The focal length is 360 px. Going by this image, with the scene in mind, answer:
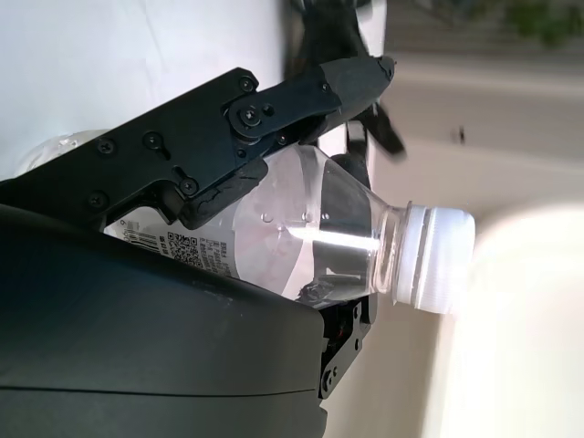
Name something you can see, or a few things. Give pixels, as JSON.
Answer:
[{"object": "cap", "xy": [429, 259]}]

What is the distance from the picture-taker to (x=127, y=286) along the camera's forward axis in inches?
2.23

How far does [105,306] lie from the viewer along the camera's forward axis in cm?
5.4

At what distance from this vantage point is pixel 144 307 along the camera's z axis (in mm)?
58

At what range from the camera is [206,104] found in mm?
81

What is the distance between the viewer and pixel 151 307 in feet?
0.19

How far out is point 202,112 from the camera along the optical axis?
0.08m

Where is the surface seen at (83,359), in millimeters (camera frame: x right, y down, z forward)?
(-31, 20, 51)

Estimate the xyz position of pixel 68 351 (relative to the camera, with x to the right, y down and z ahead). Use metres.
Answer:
(-0.033, 0.019, 0.050)

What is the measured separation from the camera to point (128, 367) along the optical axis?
2.21 inches

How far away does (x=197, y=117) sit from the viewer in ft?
0.26
